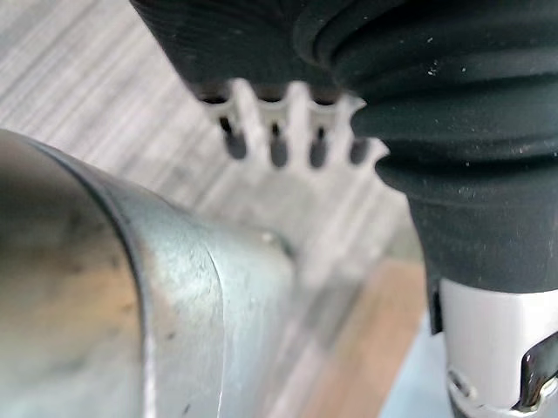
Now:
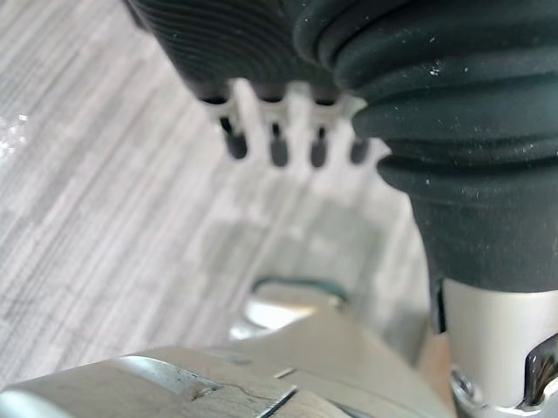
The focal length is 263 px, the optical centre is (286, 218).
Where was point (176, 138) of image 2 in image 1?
[123, 53]
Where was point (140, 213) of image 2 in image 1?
[69, 132]
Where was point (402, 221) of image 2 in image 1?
[353, 188]
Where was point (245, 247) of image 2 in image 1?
[191, 190]
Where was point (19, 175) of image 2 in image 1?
out of view
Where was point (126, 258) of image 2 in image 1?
hidden
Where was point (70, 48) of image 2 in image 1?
out of view
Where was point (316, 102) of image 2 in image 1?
on the gripper
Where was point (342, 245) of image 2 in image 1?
[293, 202]
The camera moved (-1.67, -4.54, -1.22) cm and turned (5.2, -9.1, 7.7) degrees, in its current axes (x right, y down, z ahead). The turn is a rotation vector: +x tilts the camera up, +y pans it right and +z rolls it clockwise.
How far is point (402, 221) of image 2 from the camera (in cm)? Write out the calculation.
Match in image 1: (353, 188)
Lens distortion: small
Without the rotation = (353, 188) rotated by (-5.2, 9.1, -7.7) degrees = (396, 199)
Parallax in y = 199 - 221 = -22 px
Pixels from centre = 199 - 218 = -19 px
Depth = (focal length * move down - pixels from centre * move ahead) / parallax = (263 * (-4.54) - (-19) * (-1.22)) / (-22) = (-1194.02 - 23.18) / (-22) = -1217.2 / (-22) = 55.3 cm
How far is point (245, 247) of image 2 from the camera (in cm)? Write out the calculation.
Match in image 1: (191, 190)
Lens distortion: small
Without the rotation = (191, 190) rotated by (-5.2, 9.1, -7.7) degrees = (235, 224)
Parallax in y = 224 - 247 = -23 px
Pixels from centre = 224 - 218 = 6 px
Depth = (focal length * move down - pixels from centre * move ahead) / parallax = (263 * (-4.54) - 6 * (-1.22)) / (-23) = (-1194.02 - (-7.32)) / (-23) = -1186.7 / (-23) = 51.6 cm
